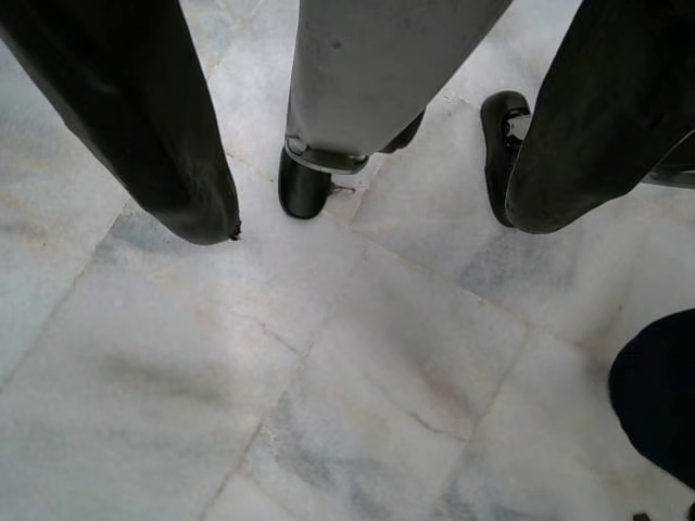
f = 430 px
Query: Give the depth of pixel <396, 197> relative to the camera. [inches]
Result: 23.8 in.
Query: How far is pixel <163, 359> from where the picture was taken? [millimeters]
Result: 567 mm.
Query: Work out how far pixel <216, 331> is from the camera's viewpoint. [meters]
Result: 0.576 m.
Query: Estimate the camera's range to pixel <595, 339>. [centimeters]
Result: 63.4 cm.
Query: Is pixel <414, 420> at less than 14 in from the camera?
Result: No.
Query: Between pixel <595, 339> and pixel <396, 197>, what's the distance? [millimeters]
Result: 361 mm.
